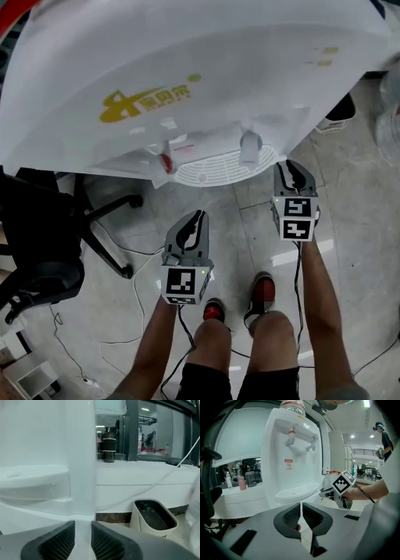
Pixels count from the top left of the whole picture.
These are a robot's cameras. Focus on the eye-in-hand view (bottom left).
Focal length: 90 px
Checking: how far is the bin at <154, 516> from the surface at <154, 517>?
4 millimeters
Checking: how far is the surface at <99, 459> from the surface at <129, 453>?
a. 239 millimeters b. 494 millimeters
a.
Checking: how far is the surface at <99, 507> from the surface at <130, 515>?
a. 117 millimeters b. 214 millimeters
b.
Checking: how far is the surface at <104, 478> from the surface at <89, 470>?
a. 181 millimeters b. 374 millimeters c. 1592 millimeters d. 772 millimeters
b.
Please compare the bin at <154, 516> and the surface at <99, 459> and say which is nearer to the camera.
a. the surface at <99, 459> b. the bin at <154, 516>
b.
